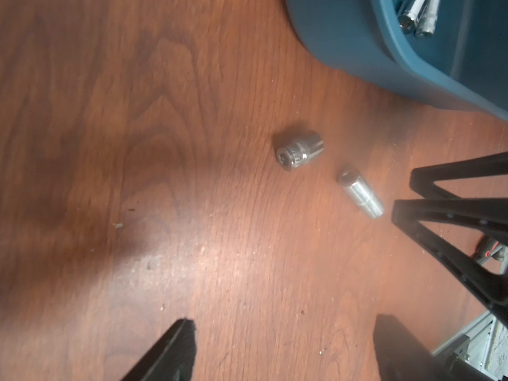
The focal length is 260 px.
Straight-line range from the fingertips to the short socket @ 299,149: 8.3 centimetres.
